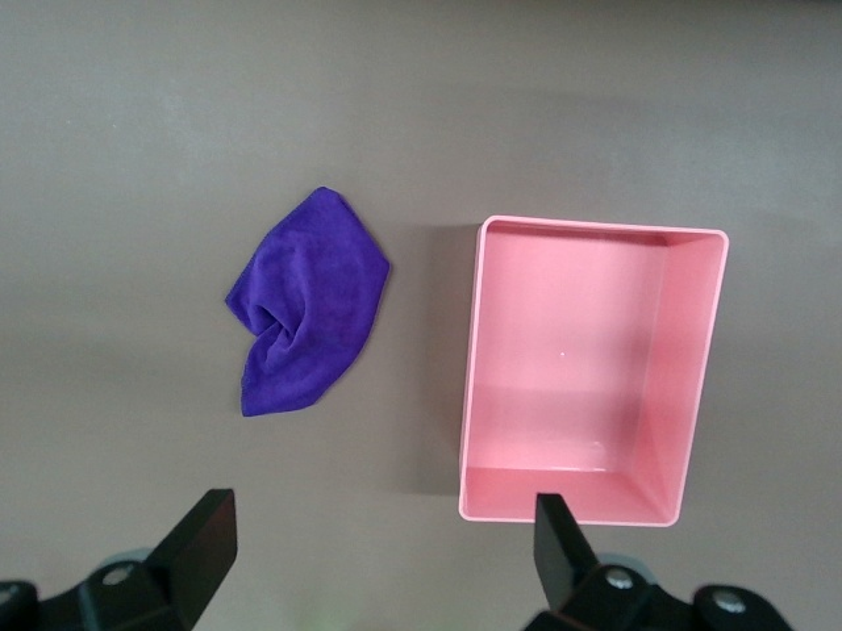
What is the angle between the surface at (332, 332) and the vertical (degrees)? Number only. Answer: 73
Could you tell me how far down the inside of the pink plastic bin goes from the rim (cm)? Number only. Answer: 9
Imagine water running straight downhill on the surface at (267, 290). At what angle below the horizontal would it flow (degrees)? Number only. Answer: 18
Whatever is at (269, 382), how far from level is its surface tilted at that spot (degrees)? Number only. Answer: 8
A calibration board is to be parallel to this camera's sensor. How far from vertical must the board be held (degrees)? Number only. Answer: 78
